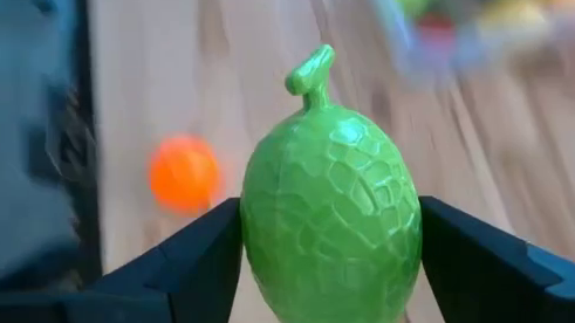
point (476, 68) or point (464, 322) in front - point (464, 322)
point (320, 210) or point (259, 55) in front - point (320, 210)
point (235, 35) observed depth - 35.5 centimeters
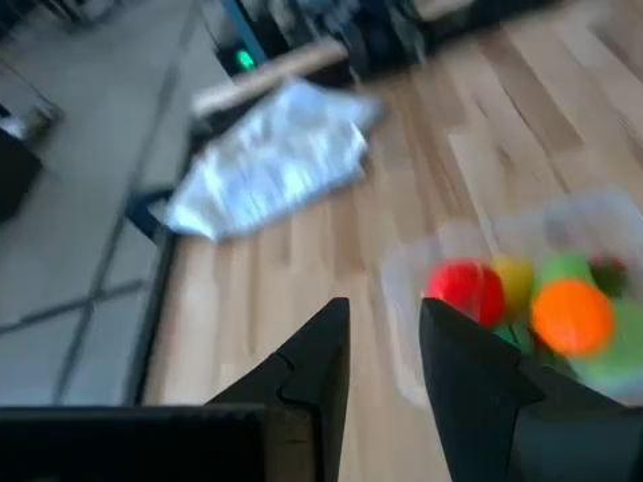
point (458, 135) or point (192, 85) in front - point (458, 135)
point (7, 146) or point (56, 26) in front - point (7, 146)
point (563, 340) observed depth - 28.7 centimeters
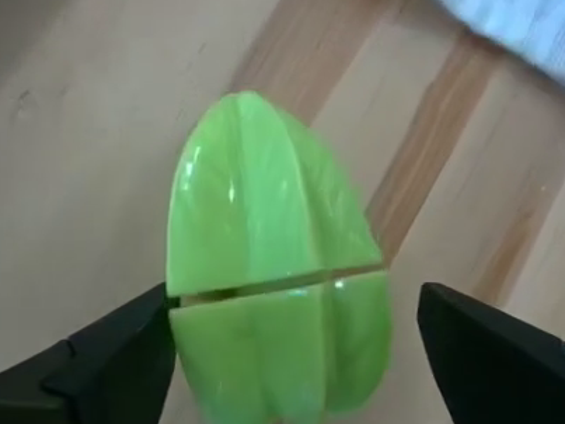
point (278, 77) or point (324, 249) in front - point (324, 249)
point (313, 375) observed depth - 8.9 centimeters
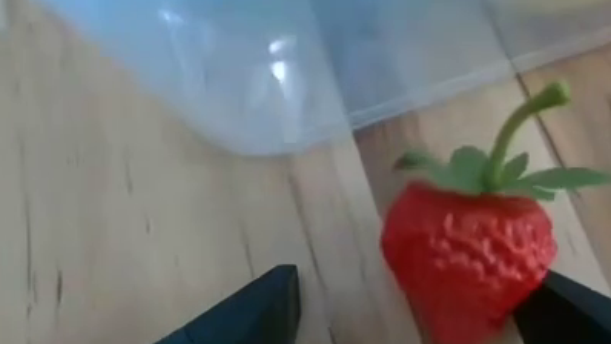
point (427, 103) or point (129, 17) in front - point (427, 103)
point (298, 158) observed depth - 12.2 centimeters
